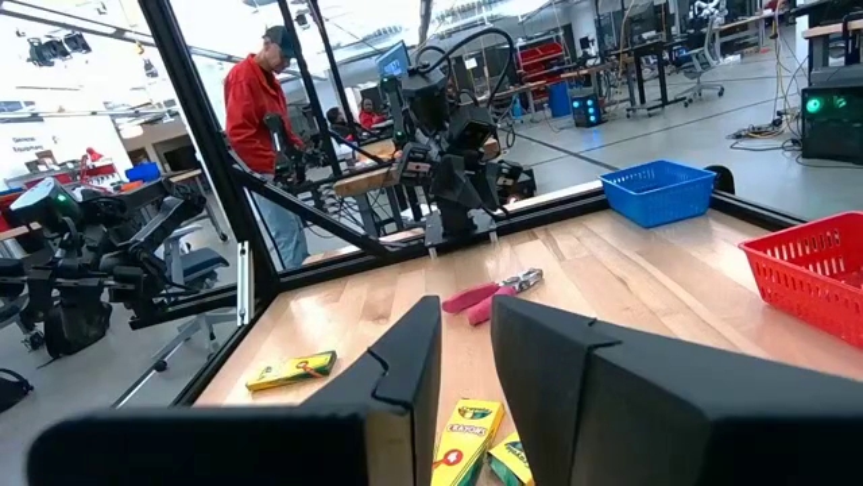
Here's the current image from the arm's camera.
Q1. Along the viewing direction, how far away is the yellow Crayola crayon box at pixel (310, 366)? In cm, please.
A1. 49.0 cm

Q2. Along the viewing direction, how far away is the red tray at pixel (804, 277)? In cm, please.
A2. 35.0 cm

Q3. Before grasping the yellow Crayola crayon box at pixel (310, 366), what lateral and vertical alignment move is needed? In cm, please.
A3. 14.7 cm left, 24.8 cm down

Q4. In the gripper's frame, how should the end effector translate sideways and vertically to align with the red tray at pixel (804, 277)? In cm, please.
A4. 29.0 cm right, 9.4 cm down

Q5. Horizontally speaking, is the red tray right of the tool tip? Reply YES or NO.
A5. YES

